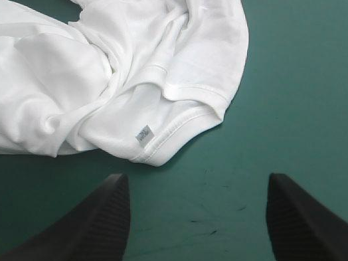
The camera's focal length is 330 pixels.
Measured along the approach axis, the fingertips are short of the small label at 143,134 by 187 millimeters.
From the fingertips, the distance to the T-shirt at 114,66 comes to 269 millimeters.
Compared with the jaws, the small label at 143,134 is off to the left.
